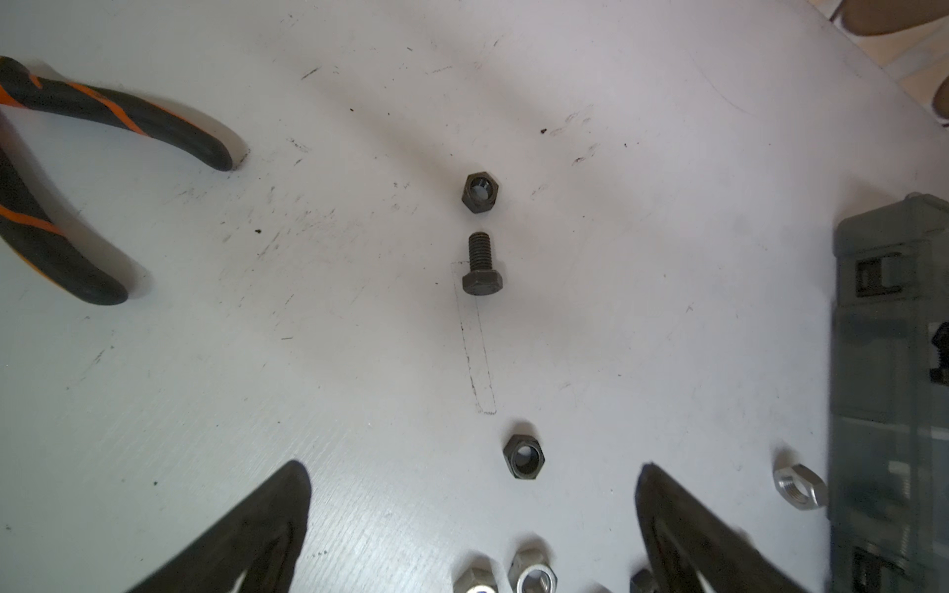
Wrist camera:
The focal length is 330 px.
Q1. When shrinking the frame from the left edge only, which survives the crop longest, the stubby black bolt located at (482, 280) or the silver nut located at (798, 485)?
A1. the silver nut

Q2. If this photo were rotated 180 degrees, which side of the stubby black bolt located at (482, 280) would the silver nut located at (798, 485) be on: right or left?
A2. left

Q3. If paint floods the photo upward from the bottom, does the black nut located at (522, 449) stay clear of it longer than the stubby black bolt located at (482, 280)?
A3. no

